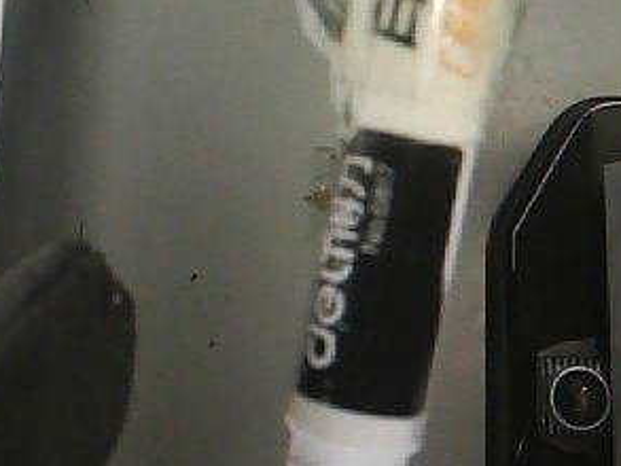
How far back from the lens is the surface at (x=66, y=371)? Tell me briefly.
Depth: 10.7 cm.
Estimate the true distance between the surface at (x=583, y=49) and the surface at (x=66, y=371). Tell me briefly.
Roughly 100.3 cm in a straight line.
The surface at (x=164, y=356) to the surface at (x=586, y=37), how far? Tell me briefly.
~52.8 cm
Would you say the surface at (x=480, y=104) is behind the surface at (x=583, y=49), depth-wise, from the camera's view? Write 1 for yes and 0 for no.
0
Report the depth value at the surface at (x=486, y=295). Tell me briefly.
Roughly 102.1 cm from the viewpoint.
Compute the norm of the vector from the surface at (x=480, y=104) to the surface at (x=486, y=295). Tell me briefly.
About 93.0 cm.
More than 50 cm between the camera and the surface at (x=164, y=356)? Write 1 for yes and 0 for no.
1
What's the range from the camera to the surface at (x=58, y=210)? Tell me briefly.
Somewhere near 106.7 cm.
